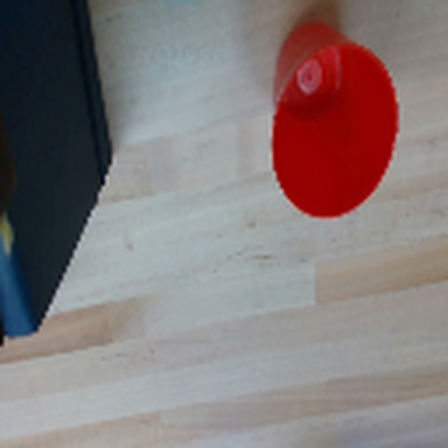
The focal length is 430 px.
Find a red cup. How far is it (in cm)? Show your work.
Pixel: (337, 120)
Opposite edges: (274, 119), (397, 119)
Span in pixels = 397 - 274 = 123 px
Actual span ≈ 8.7 cm
Distance = focal length * actual span / span in pixels = 430 * 8.7 / 123 = 30.4 cm
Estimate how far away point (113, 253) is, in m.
0.373
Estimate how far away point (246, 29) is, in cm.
31.4
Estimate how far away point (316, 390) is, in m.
0.430
